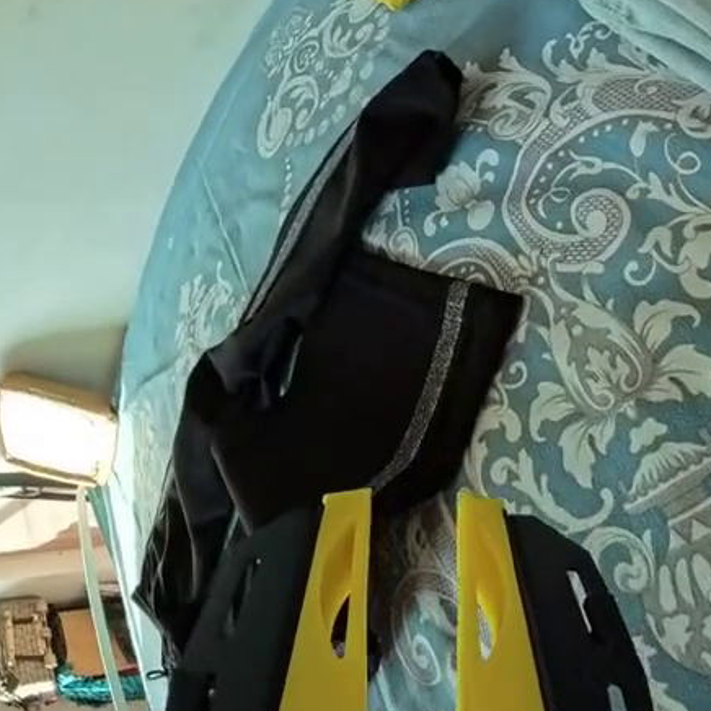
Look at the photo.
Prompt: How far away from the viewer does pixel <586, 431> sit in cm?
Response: ~19.3 cm

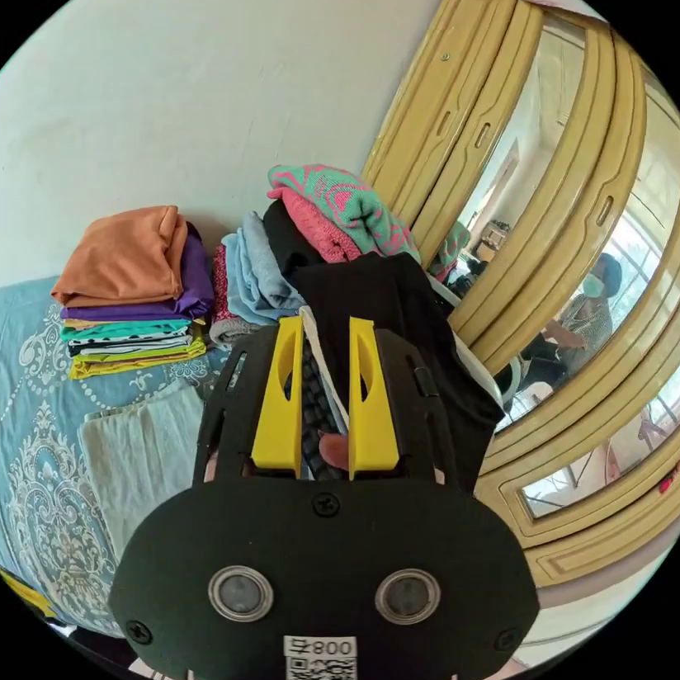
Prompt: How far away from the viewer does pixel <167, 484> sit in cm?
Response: ~28.9 cm

